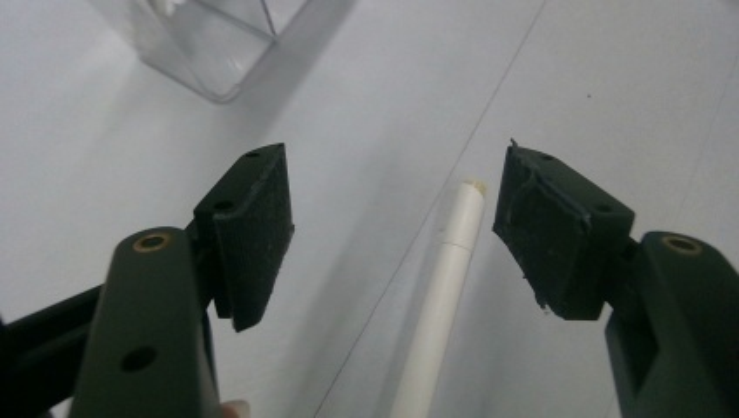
<question>Who's farther from the camera here, the pen seen at 440,288 or point 274,77?</question>
<answer>point 274,77</answer>
<question>How far back from the lens is point 452,316?</question>
<answer>about 14.2 cm</answer>
<question>distance from camera to point 698,67?</question>
<answer>about 17.9 cm</answer>
